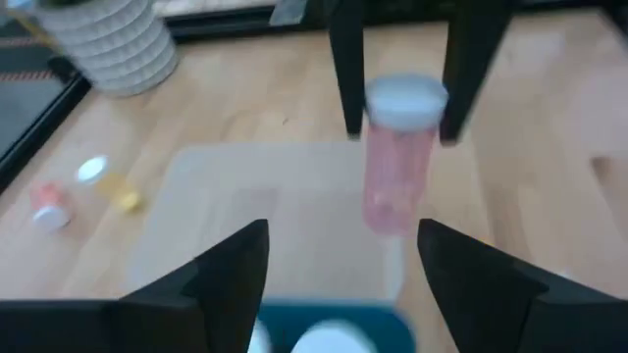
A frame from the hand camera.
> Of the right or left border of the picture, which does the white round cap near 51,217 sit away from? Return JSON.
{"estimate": "right"}
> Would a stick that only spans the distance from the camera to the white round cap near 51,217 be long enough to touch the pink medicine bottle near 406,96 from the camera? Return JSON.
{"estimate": "yes"}
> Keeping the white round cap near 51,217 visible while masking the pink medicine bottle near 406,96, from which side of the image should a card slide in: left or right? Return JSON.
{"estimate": "right"}
